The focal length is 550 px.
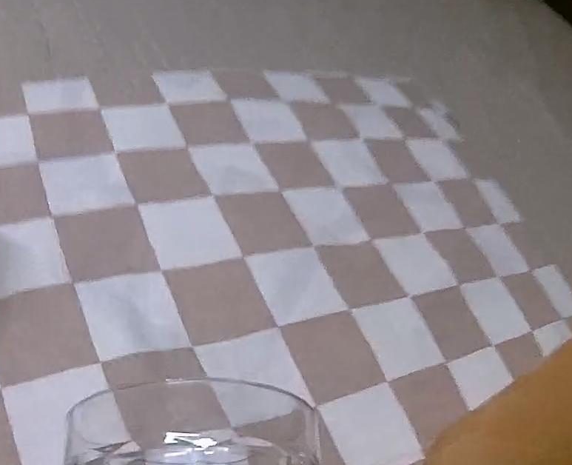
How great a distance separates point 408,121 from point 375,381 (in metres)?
0.22

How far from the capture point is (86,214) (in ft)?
0.80

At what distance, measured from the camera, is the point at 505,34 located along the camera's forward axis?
36.72 inches

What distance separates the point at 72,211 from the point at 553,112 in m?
0.76

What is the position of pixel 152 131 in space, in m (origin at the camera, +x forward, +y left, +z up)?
(0.295, 0.071, 0.057)

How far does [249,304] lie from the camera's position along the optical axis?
0.24 metres

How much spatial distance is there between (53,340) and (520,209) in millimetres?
483

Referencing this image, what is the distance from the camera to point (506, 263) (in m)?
0.34

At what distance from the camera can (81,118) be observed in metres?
0.28

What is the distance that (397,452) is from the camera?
0.723 ft

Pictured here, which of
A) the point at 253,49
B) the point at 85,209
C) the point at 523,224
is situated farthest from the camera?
the point at 253,49

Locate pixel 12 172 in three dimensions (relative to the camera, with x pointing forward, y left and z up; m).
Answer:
(0.244, 0.129, 0.034)

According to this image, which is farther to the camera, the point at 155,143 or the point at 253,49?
the point at 253,49

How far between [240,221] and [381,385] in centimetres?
10.4

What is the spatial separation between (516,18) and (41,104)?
1081 millimetres

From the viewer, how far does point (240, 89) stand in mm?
351

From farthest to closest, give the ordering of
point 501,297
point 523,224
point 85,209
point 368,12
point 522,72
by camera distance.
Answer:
point 522,72, point 368,12, point 523,224, point 501,297, point 85,209

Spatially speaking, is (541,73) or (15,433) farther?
(541,73)

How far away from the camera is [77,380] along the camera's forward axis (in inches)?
7.45

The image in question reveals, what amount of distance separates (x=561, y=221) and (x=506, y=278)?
0.30 meters

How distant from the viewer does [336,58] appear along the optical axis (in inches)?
23.91

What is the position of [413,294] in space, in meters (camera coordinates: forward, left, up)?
(0.284, -0.067, -0.030)

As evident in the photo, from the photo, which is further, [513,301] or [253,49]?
[253,49]
